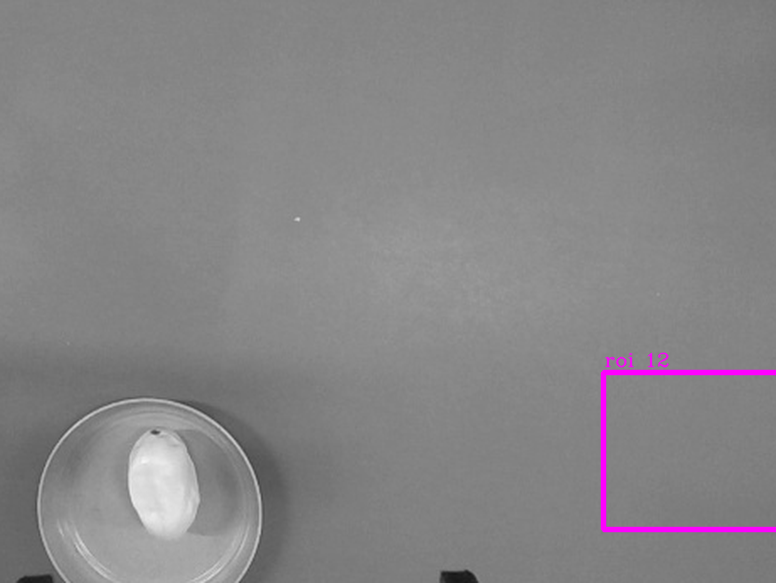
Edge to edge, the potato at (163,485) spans 5.5 centimetres.
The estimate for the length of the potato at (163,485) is 8.8 centimetres.
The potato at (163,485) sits 51.6 centimetres from the camera.
